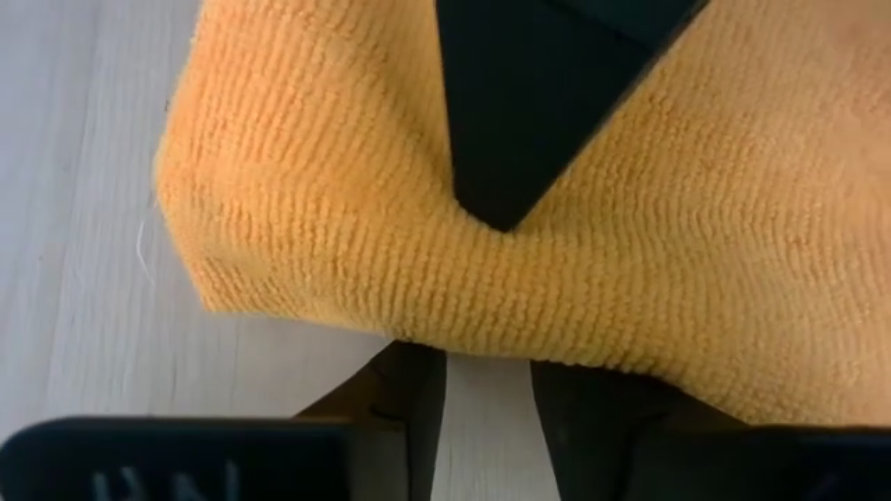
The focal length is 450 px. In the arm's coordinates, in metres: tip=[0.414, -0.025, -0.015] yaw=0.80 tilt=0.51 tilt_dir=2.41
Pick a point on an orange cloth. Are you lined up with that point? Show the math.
Orange cloth: at (691, 269)
Where the gripper would land: (490, 334)
Offset right in the image ≈ 0.033 m
Offset up in the image ≈ 0.011 m
Image right, in the arm's axes = (cos(yaw), sin(yaw)) = (cos(0.80), sin(0.80)) = (0.697, 0.717)
Image up, in the arm's axes = (-sin(yaw), cos(yaw)) = (-0.717, 0.697)
Move = offset right × image right + offset up × image up = 0.033 × (0.697, 0.717) + 0.011 × (-0.717, 0.697) = (0.015, 0.031) m
Goal = tip + move = (0.414, -0.025) + (0.015, 0.031) = (0.429, 0.006) m
Length of the move = √(0.015² + 0.031²) = 0.034 m
Lined up (within 0.02 m)? 0.034 ≥ 0.02, so no
